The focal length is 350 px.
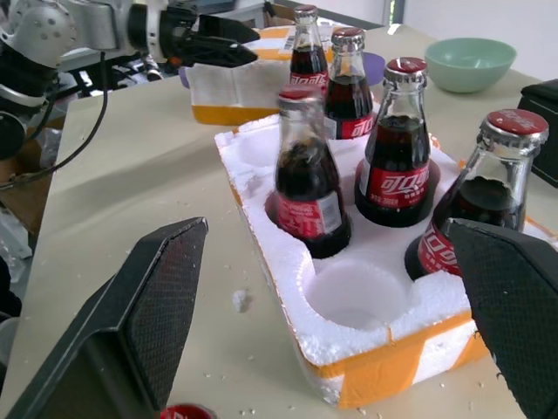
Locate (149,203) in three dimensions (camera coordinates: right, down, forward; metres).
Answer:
(-0.163, -0.008, 0.444)

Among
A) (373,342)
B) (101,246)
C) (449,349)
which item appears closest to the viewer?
(373,342)

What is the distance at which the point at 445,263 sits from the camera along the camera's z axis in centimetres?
21.3

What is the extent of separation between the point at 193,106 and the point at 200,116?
2.1 cm

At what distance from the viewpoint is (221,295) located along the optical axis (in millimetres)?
329

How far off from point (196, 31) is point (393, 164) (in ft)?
0.868

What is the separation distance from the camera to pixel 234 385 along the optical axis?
268 millimetres

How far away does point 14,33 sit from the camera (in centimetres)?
32.7

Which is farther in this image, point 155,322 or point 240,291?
point 240,291

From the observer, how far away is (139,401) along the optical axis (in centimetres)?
6.4

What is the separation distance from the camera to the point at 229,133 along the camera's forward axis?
0.350m

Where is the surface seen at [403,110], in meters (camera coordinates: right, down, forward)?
(0.089, -0.069, 0.238)

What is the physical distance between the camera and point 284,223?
26.3 cm

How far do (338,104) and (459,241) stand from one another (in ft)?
0.826

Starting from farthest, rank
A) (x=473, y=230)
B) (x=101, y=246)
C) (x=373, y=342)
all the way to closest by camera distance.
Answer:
(x=101, y=246) → (x=373, y=342) → (x=473, y=230)

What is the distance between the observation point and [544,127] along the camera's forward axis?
16.4cm

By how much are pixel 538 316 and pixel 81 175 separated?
22.43 inches

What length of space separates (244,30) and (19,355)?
0.435 metres

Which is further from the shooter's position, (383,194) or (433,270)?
(383,194)

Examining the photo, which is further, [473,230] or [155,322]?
[473,230]

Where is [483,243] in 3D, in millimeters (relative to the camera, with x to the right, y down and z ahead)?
(51, 8, 84)

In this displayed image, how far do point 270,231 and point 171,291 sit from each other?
0.592 ft

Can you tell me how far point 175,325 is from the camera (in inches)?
2.96
